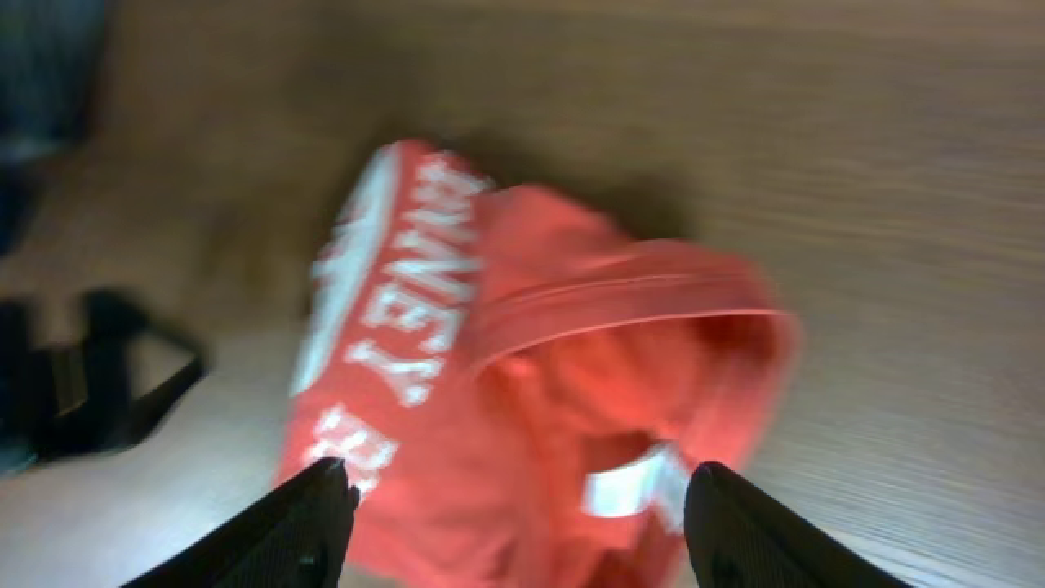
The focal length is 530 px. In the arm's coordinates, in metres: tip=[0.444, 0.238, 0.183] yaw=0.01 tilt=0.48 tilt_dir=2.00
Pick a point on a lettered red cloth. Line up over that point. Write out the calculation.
Lettered red cloth: at (542, 360)
Going straight down, the gripper lands at: (584, 375)
Offset right in the picture ≈ -0.017 m
Offset up in the picture ≈ 0.006 m
Picture right, in the arm's axes = (cos(yaw), sin(yaw)) = (cos(0.01), sin(0.01)) = (1.000, 0.010)
Picture up, in the arm's axes = (-sin(yaw), cos(yaw)) = (-0.010, 1.000)
Move = offset right × picture right + offset up × picture up = -0.017 × (1.000, 0.010) + 0.006 × (-0.010, 1.000) = (-0.017, 0.006) m
New position = tip + move = (0.444, 0.238) + (-0.017, 0.006) = (0.427, 0.244) m
Length of the move = √((-0.017)² + 0.006²) = 0.018 m
Lined up to begin with (within 0.02 m)? 0.018 < 0.02, so yes
